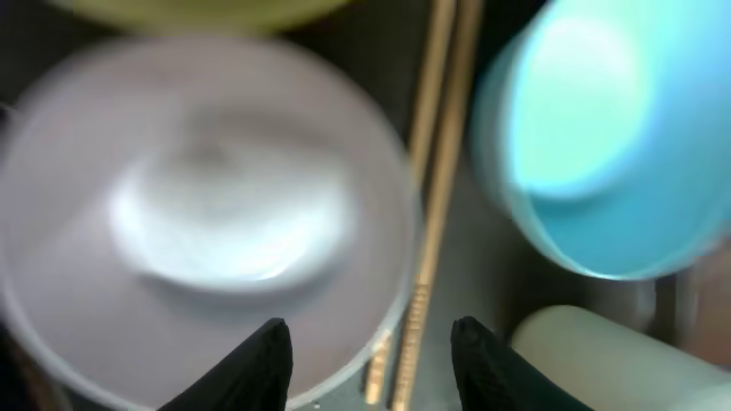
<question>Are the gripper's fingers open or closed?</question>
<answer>Open</answer>
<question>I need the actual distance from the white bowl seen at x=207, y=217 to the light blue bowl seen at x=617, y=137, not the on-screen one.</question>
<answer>0.196 m</answer>
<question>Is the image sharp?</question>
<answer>No, most of the image is blurry and out of focus.</answer>
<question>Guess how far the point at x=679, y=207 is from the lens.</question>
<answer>0.159 m</answer>
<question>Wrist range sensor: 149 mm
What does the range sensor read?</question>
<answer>149 mm</answer>
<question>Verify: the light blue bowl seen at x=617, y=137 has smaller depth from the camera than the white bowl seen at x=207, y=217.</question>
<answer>no</answer>
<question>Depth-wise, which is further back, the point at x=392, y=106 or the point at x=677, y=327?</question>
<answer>the point at x=677, y=327</answer>
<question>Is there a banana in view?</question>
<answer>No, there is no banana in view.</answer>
